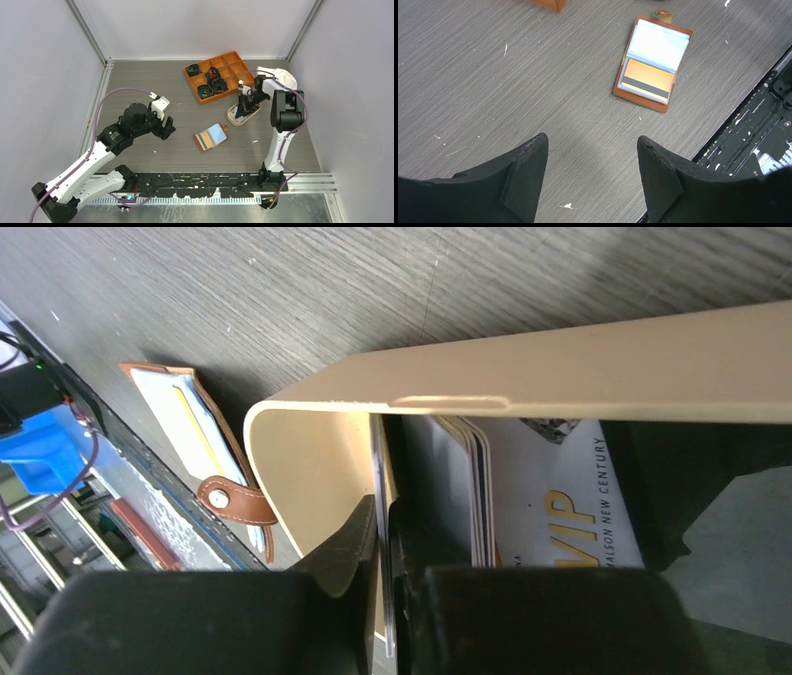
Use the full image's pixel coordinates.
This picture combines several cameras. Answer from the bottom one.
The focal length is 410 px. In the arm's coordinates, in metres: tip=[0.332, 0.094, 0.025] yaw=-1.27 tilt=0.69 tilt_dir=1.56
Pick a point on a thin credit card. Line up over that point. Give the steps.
Thin credit card: pixel (381, 461)
Spot straight below the gripper: (411, 479)
Offset right in the picture ~ 0.013 m (as if seen from straight overhead; perspective puts the point's pixel left of the landing spot)
Offset up in the picture ~ 0.037 m
Picture right, in the arm's axes = (cos(yaw), sin(yaw)) = (cos(-1.27), sin(-1.27)) = (0.296, -0.955)
Picture up, in the arm's axes = (-sin(yaw), cos(yaw)) = (0.955, 0.296)
Move = offset right * picture right + offset up * picture up = 0.013 * (0.296, -0.955) + 0.037 * (0.955, 0.296) = (0.039, -0.001) m
Target = tip + move = (0.332, 0.094) + (0.039, -0.001) = (0.371, 0.093) m
Distance to move = sqrt(0.039**2 + (-0.001)**2) = 0.039 m
Already lined up (within 0.02 m)? 0.039 >= 0.02, so no
